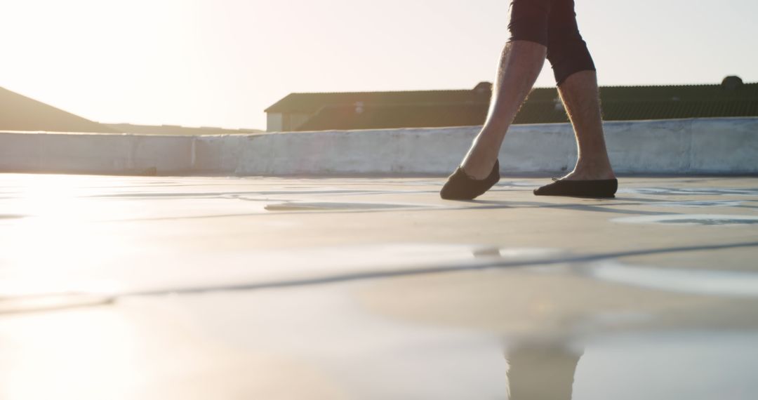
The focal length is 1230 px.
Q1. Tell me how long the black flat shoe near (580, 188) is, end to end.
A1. Roughly 0.9 ft.

